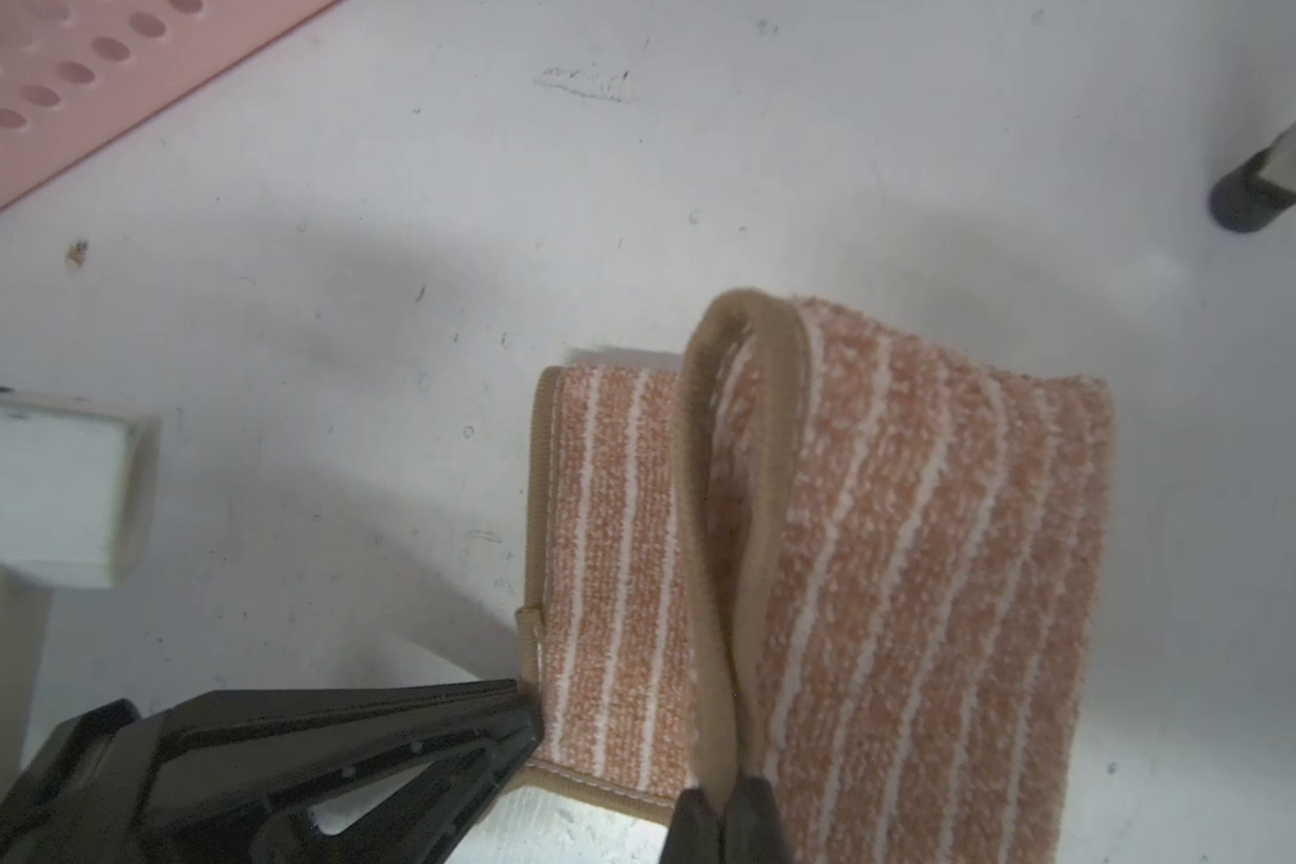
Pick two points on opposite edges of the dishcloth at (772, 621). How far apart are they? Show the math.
Real size: about 13.5 cm
Edges: (526, 583), (1082, 669)
Size in the image = sqrt((1082 - 526)^2 + (669 - 583)^2) = 563 px
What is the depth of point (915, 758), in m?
0.116
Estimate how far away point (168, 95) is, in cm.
19.3
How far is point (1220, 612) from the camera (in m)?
0.146
